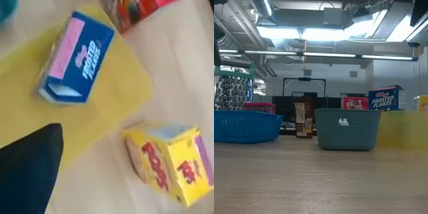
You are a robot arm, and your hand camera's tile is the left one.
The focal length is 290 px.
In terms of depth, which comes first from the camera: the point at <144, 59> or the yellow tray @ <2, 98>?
The yellow tray @ <2, 98>
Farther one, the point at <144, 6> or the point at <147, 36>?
The point at <147, 36>
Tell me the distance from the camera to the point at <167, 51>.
Approx. 17 inches
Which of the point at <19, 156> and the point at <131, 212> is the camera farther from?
The point at <131, 212>
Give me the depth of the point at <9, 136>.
Approx. 14 inches
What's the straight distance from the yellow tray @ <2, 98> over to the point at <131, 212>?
Approx. 9 inches
